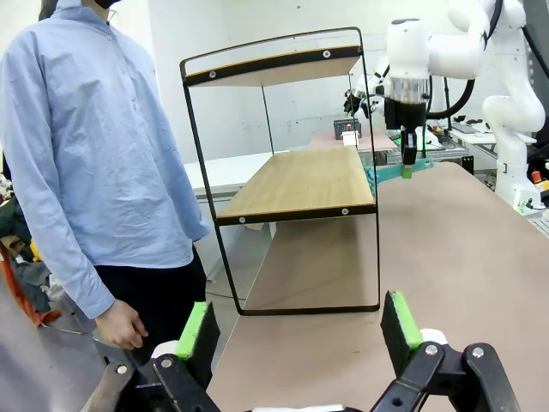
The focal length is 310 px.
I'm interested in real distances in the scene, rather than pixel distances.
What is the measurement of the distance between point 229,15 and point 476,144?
2.920 m

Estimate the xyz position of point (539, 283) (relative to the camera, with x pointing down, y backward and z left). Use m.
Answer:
(0.099, -0.361, -0.411)

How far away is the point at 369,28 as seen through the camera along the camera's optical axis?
288.0 cm

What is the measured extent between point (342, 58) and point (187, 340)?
300 millimetres

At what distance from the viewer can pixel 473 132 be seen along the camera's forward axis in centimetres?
196.8

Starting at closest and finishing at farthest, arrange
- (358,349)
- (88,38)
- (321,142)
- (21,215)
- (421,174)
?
(358,349), (88,38), (421,174), (21,215), (321,142)

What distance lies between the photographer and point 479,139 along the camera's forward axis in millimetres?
1758

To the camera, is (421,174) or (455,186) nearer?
(455,186)

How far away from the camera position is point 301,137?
11.722 feet

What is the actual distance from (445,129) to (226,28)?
2523mm

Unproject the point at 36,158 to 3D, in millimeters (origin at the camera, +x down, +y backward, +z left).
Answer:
(-107, -399, 413)

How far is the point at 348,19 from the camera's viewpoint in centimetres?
286.7

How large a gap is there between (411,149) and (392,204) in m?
0.193

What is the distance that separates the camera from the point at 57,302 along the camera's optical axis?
1.895 metres

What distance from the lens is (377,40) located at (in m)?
2.924

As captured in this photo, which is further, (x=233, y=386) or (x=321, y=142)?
(x=321, y=142)

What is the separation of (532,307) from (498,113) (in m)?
0.732

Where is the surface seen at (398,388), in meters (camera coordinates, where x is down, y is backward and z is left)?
(0.049, -0.078, -0.035)

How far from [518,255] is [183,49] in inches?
94.59

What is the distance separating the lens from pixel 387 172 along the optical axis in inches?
25.64

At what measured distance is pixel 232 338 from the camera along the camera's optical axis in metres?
0.402

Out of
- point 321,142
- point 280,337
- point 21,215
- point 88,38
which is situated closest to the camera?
point 280,337

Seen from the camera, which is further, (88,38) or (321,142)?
(321,142)
